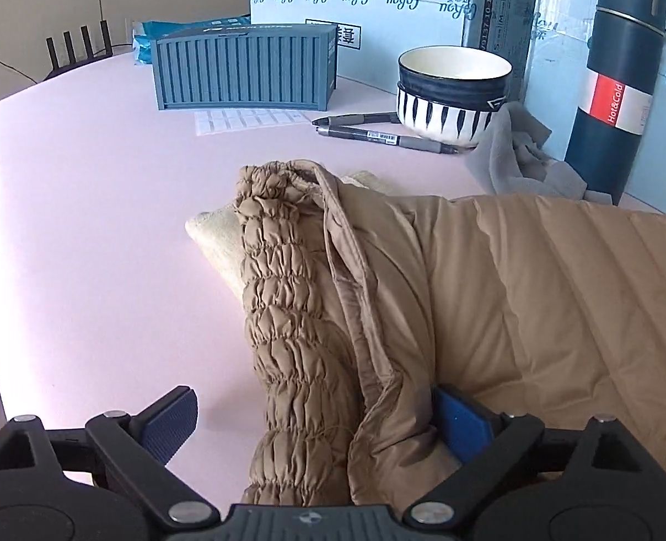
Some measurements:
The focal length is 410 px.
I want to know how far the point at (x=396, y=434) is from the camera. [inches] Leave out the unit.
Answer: 4.5
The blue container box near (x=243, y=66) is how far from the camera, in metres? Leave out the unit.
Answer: 0.419
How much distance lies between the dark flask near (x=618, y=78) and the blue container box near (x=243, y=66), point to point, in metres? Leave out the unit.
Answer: 0.378
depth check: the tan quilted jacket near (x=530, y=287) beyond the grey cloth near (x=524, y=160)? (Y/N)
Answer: N
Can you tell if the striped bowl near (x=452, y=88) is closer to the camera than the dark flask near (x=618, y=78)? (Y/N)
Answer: N
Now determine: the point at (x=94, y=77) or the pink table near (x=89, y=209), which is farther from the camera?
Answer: point at (x=94, y=77)
